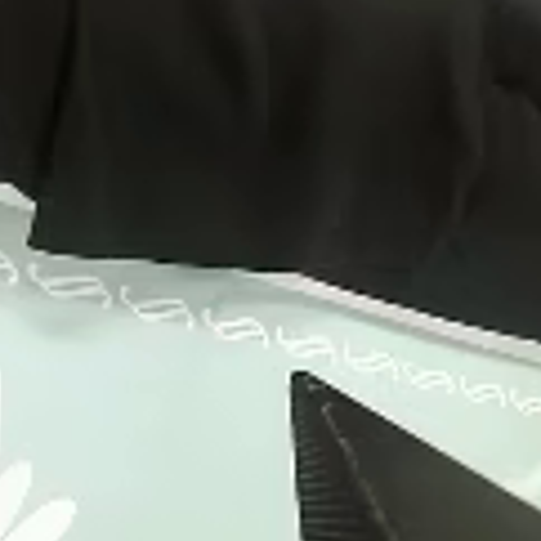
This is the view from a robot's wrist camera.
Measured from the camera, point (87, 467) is 34.5 centimeters away.
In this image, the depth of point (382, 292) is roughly 42.4 centimeters.
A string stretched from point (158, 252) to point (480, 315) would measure 16.3 centimeters.
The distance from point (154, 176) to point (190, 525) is 12.6 centimeters.
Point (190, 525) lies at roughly 37.4 centimeters from the camera.
